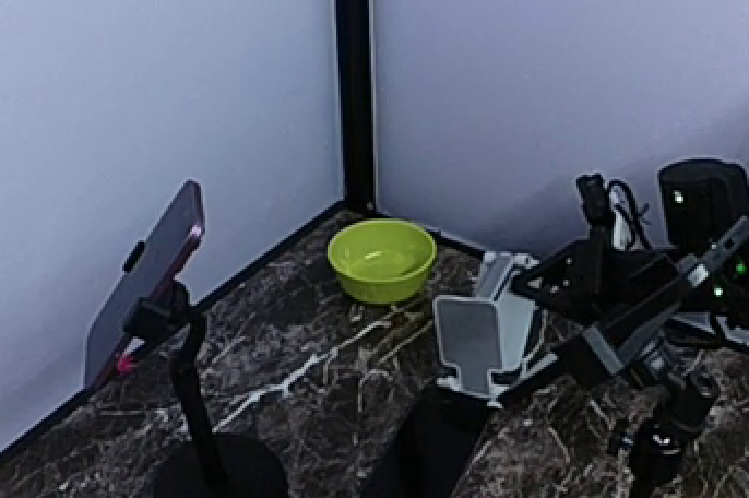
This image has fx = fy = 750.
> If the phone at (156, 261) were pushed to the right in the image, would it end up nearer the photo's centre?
Yes.
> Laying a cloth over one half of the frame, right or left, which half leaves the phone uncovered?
Right.
